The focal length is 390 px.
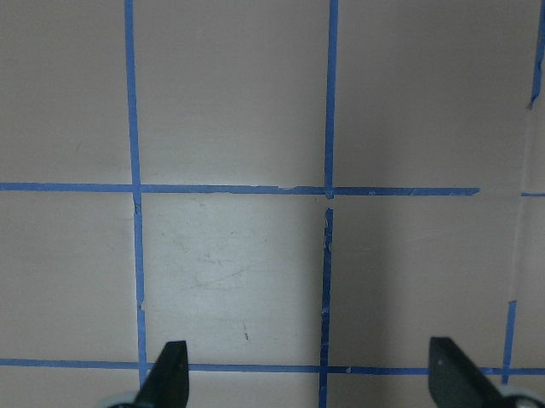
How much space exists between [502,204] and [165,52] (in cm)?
45.2

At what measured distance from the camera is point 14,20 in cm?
46.7

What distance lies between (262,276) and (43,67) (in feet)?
1.213

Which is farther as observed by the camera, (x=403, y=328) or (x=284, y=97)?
(x=403, y=328)

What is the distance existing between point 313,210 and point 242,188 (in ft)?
0.307

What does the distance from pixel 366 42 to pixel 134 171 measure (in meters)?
0.321

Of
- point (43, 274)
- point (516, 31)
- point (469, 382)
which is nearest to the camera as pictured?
point (469, 382)

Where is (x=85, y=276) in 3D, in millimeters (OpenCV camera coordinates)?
(-245, 92, 511)

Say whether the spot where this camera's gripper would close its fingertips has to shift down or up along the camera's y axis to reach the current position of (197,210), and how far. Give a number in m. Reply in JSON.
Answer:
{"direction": "up", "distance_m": 0.051}

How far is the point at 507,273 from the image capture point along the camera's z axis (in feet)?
1.652

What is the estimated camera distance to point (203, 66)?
18.56 inches

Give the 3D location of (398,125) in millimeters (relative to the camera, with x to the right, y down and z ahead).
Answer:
(149, -97, 479)

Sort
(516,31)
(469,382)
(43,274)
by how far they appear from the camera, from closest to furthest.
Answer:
(469,382)
(516,31)
(43,274)

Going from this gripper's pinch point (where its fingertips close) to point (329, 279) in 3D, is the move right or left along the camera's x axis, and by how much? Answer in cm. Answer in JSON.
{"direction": "right", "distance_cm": 5.8}

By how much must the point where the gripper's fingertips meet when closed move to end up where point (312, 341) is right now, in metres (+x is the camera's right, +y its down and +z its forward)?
(0.037, 0.121, 0.359)

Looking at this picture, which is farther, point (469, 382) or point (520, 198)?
point (520, 198)

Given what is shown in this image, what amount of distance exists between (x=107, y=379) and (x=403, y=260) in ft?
1.386

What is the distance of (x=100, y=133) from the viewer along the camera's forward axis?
19.06 inches

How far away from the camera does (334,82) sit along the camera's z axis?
18.60 inches

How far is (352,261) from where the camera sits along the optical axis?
0.503 metres

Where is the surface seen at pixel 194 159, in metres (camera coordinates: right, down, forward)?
(-0.099, -0.057, 0.487)

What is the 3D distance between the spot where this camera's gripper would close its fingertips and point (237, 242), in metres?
0.347

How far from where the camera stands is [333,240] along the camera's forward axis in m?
0.500

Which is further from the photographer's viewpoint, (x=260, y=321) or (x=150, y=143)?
(x=260, y=321)

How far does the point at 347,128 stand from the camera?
0.480m

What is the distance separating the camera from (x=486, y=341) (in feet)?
1.695

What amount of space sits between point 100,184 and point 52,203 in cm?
6.7
